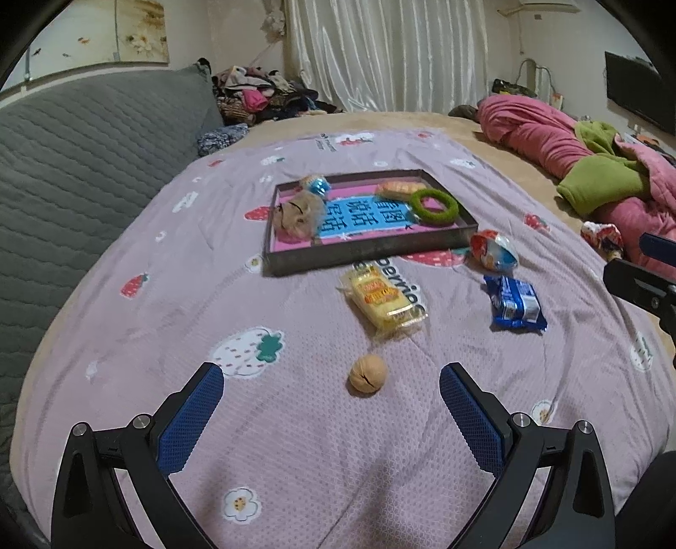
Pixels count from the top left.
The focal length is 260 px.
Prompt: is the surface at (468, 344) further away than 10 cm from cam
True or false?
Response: true

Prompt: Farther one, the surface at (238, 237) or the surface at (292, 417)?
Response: surface at (238, 237)

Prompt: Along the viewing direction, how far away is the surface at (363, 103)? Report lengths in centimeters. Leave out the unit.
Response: 204.2

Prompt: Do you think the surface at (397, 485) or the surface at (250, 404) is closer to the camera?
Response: surface at (397, 485)

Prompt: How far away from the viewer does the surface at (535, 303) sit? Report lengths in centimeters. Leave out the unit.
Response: 21.8

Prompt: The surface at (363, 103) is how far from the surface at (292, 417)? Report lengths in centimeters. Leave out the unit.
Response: 266.4

